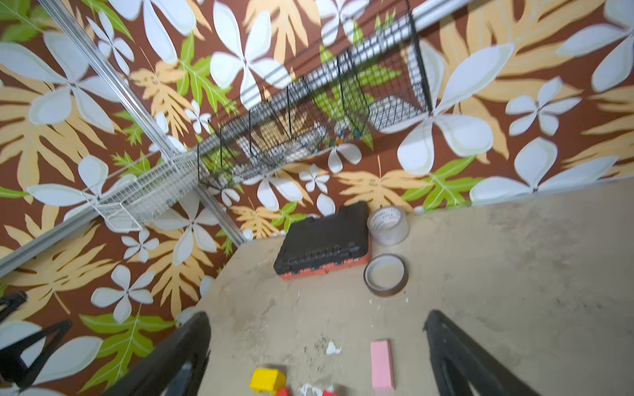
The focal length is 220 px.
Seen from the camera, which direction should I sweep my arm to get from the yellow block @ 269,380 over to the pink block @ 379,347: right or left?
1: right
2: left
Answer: 1
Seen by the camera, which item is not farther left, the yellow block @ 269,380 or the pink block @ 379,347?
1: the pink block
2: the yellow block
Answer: 1
